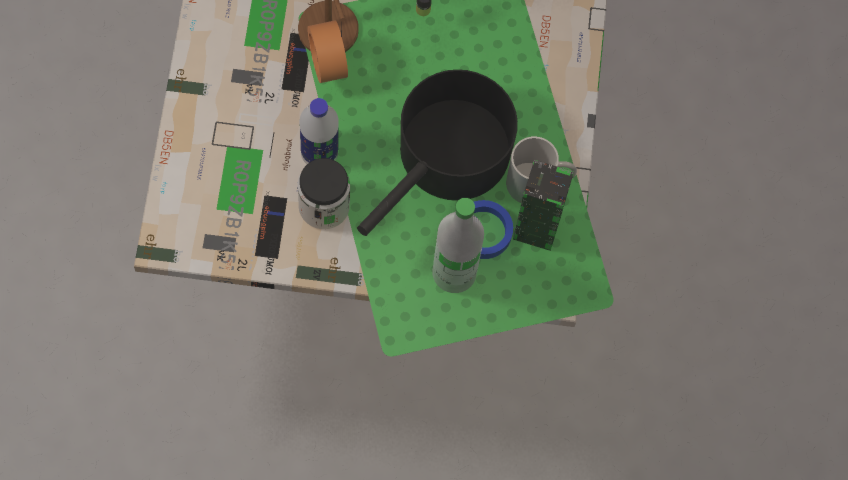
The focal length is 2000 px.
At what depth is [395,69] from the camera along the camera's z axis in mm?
3556

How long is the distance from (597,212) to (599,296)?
77.6cm

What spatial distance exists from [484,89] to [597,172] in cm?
79.2

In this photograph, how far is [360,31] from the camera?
3580mm

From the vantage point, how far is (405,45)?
3.57m

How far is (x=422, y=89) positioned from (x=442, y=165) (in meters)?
0.14

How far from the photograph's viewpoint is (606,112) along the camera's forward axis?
4259 mm

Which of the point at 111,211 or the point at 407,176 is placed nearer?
the point at 407,176

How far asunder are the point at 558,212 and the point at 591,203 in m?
0.91

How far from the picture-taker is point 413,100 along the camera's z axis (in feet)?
11.32

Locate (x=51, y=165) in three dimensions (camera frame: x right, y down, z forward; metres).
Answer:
(-0.777, -0.155, 4.161)

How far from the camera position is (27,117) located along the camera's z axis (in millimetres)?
4198

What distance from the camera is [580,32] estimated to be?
359.9 centimetres

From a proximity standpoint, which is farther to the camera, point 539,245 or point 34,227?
point 34,227

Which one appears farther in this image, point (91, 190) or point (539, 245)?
point (91, 190)

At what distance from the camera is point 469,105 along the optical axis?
11.589 ft

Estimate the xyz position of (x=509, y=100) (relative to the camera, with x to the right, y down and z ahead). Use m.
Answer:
(0.146, -0.239, 3.417)

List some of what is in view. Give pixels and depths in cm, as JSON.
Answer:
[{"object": "bottle", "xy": [458, 248], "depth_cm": 322.5}]
